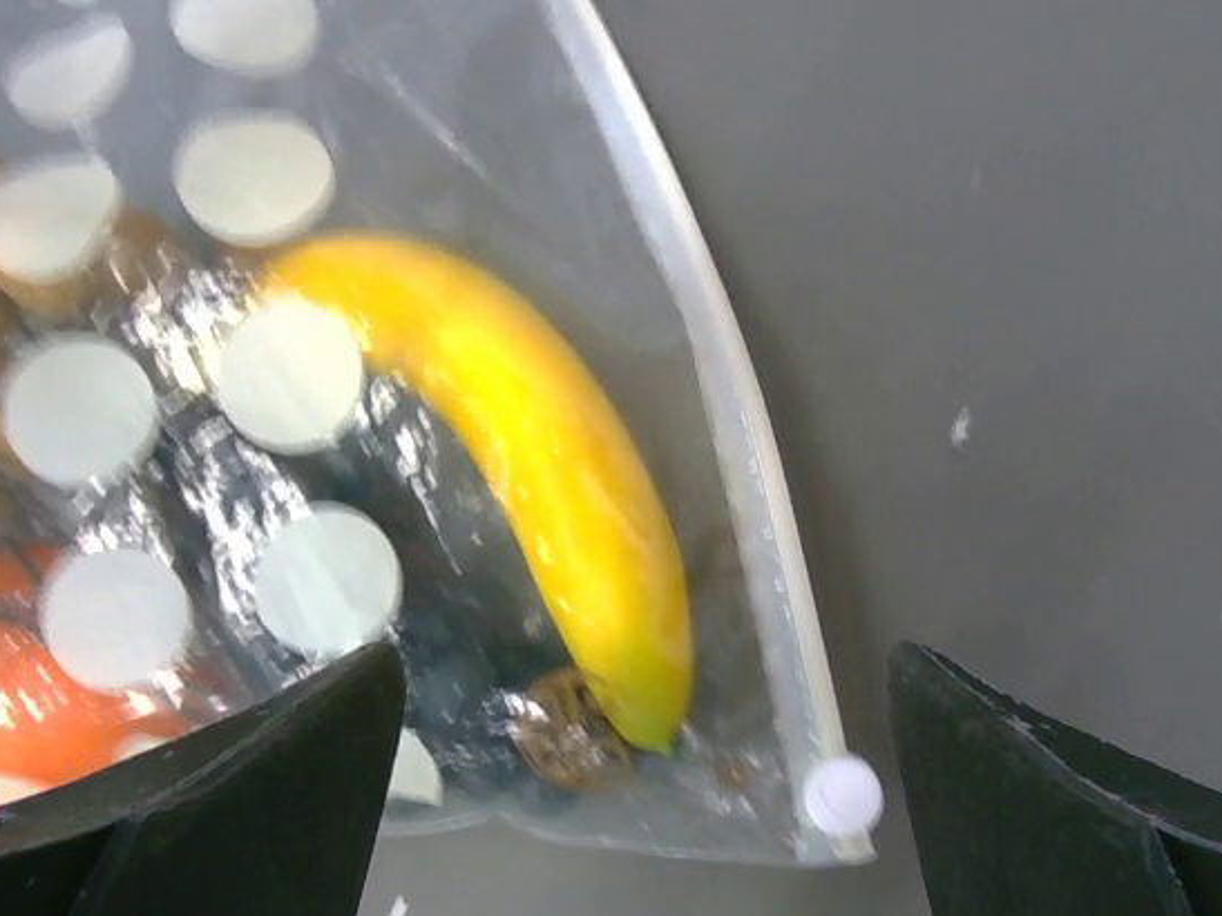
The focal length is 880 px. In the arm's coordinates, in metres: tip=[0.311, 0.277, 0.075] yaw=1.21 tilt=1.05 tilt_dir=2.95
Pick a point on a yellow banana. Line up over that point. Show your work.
Yellow banana: pixel (434, 322)
Where the gripper would land: (681, 665)
Offset right in the image ≈ -0.046 m
Offset up in the image ≈ 0.067 m
Image right, in the arm's axes = (cos(yaw), sin(yaw)) = (cos(1.21), sin(1.21)) = (0.353, 0.936)
Image up, in the arm's axes = (-sin(yaw), cos(yaw)) = (-0.936, 0.353)
Move = offset right × image right + offset up × image up = -0.046 × (0.353, 0.936) + 0.067 × (-0.936, 0.353) = (-0.079, -0.019) m
Target = tip + move = (0.311, 0.277) + (-0.079, -0.019) = (0.232, 0.258) m
Length of the move = √((-0.079)² + (-0.019)²) = 0.081 m
Already lined up (within 0.02 m)? 0.081 ≥ 0.02, so no
